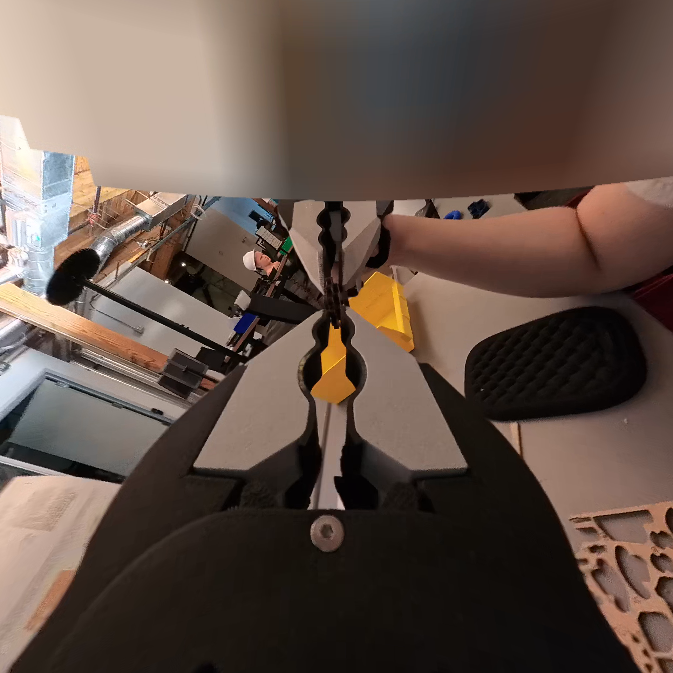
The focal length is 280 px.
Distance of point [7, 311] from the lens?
About 2389 millimetres.
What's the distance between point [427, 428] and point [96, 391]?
About 4572 millimetres.
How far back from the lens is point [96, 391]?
About 3477 millimetres.
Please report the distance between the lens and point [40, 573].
About 381 millimetres.
